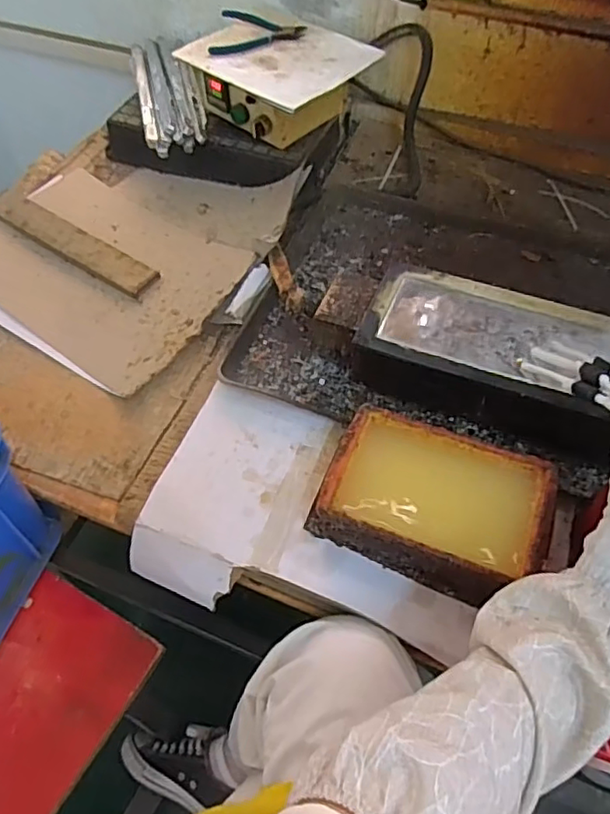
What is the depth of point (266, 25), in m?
0.919
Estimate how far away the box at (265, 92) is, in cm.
91.0
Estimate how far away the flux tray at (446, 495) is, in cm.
58.7
